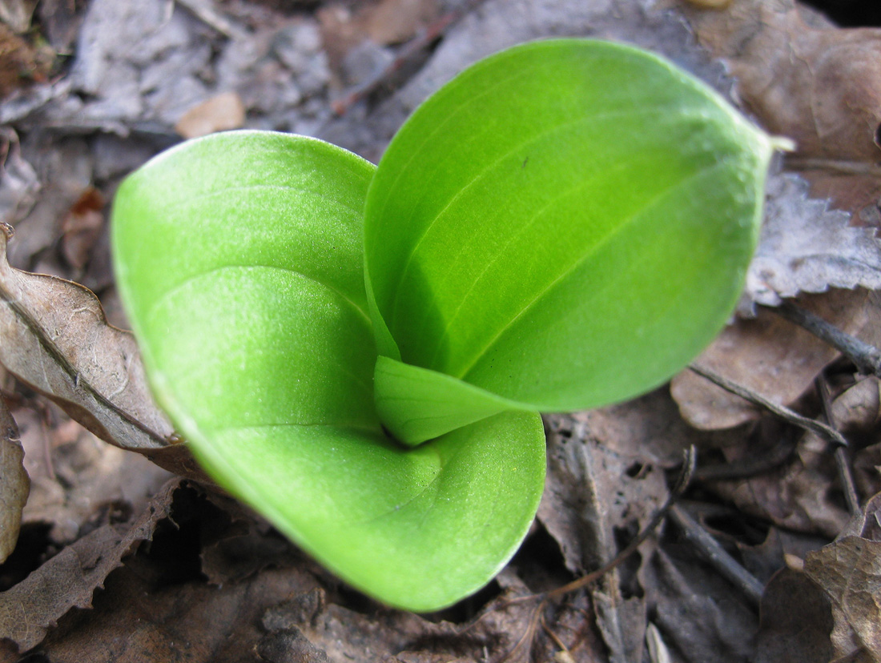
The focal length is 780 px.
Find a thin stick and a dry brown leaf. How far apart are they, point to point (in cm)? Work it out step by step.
Thin stick: pixel (771, 406), depth ≈ 11.1 cm
Dry brown leaf: pixel (764, 361), depth ≈ 12.0 cm
Gap in the image plane ≈ 0.7 cm
Depth gap = 12.0 - 11.1 = 0.9 cm
Straight-line distance = √(gap in the image plane² + depth gap²) = √(0.7² + 0.9²) = 1.1 cm
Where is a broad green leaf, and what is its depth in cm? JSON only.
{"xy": [307, 368], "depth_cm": 8.5}
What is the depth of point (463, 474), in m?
0.09
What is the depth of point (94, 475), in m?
0.12
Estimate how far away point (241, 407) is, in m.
0.07
